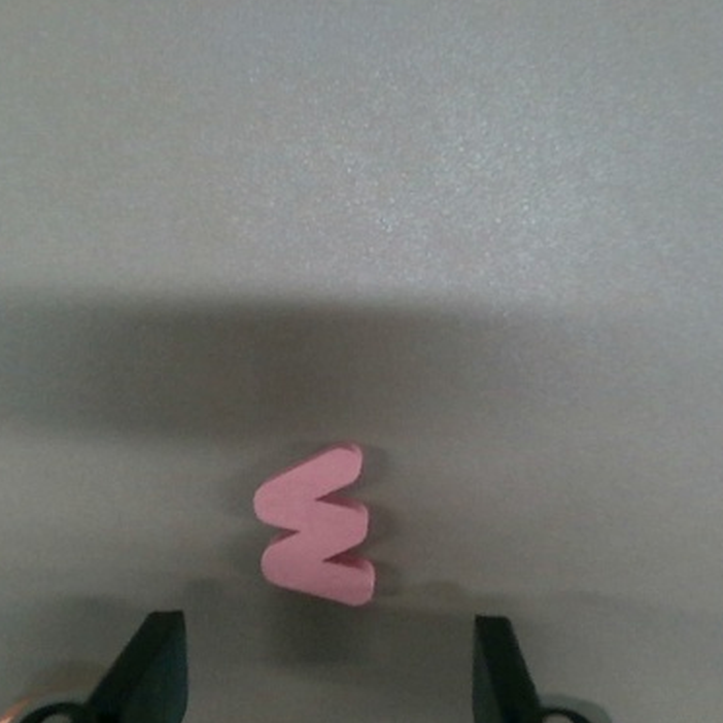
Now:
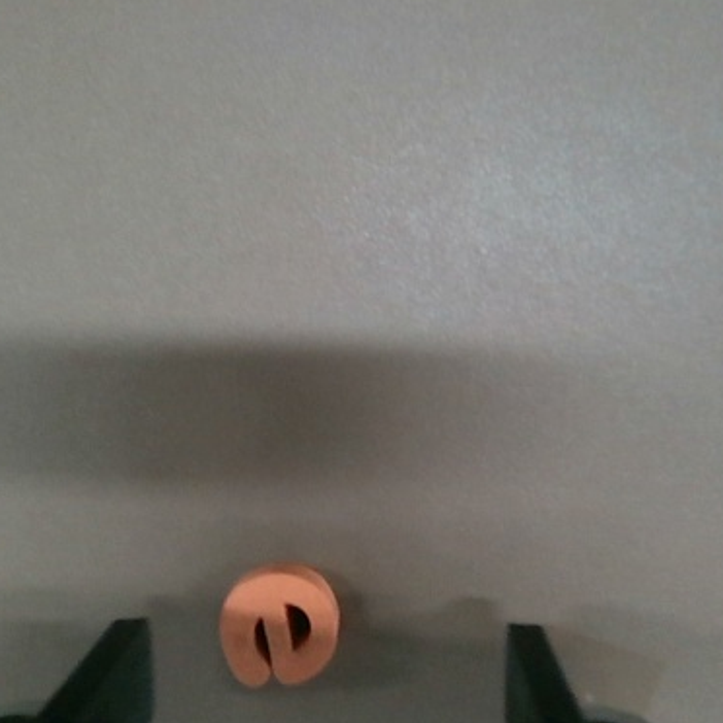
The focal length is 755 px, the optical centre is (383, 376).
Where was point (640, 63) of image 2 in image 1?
[373, 242]
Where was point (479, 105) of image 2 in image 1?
[218, 282]
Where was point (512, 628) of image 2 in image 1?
on the gripper
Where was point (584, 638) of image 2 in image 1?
out of view
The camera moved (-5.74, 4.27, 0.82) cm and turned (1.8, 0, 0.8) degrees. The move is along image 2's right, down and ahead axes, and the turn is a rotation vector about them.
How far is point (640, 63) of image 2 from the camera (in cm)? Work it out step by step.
Same point in image 1: (373, 242)
Lens distortion: small
With the camera's turn undone = (373, 242) rotated by (-1.8, 0, -0.8) degrees = (371, 266)
Parallax in x = 371 − 640 = -269 px
Pixels from centre = 371 − 383 = -12 px
Depth = (focal length × move right − pixels from centre × move ahead) ÷ parallax = (755 × (-5.74) − (-12) × 0.82) ÷ (-269) = (-4333.7 − (-9.84)) ÷ (-269) = -4323.86 ÷ (-269) = 16.1 cm
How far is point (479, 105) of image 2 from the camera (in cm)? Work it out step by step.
Same point in image 1: (218, 282)
Lens distortion: small
With the camera's turn undone = (218, 282) rotated by (-1.8, 0, -0.8) degrees = (217, 308)
Parallax in x = 217 − 479 = -262 px
Pixels from centre = 217 − 383 = -166 px
Depth = (focal length × move right − pixels from centre × move ahead) ÷ parallax = (755 × (-5.74) − (-166) × 0.82) ÷ (-262) = (-4333.7 − (-136.12)) ÷ (-262) = -4197.58 ÷ (-262) = 16.0 cm
